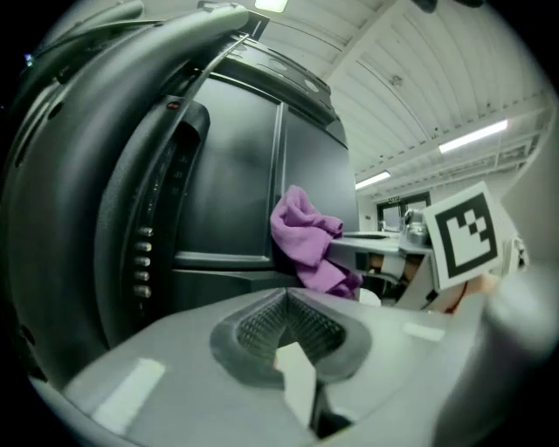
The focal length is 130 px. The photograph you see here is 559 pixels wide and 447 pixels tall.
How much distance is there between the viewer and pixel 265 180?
191 mm

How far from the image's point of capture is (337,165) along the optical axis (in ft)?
0.998

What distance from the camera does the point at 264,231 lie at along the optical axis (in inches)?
7.04

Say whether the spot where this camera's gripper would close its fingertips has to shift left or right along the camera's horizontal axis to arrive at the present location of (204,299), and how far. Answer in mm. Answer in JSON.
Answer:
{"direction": "left", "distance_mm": 92}

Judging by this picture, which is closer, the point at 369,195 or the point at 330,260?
the point at 330,260

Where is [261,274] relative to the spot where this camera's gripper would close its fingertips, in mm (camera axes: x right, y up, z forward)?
(-31, -7, 40)

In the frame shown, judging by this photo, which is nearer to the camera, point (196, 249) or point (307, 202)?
point (196, 249)

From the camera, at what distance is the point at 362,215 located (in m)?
3.869

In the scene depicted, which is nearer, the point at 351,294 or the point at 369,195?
the point at 351,294

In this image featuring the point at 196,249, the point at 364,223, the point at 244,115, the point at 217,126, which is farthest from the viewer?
the point at 364,223

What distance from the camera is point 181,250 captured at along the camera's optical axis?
0.411 feet

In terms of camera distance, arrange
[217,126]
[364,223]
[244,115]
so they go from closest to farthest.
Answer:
1. [217,126]
2. [244,115]
3. [364,223]

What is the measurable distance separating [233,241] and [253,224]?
0.034 meters

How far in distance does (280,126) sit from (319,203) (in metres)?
0.169

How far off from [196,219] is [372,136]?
267.1 cm

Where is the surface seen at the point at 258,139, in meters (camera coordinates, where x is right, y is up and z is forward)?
(-0.038, 0.140, 0.194)

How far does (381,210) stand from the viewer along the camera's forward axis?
4.094 meters

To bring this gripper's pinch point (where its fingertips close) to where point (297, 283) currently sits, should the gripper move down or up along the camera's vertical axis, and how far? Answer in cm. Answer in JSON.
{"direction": "down", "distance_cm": 2.3}

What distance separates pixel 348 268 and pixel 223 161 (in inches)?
8.04

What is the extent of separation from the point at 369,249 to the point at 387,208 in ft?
17.149

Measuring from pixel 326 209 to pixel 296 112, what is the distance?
9.65 inches

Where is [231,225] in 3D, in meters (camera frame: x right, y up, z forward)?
(-0.062, -0.002, 0.158)

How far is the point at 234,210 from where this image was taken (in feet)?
0.533

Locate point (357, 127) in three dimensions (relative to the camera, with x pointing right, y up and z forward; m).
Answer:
(1.175, 1.492, 1.589)

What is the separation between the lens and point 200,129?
0.132 m

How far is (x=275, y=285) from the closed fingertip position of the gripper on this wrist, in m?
0.042

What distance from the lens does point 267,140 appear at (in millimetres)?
204
